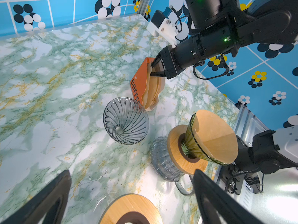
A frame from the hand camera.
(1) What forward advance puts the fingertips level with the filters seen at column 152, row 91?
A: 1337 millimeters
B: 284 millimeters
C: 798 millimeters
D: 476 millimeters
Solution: B
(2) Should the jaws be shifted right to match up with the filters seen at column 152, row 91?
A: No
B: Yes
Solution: B
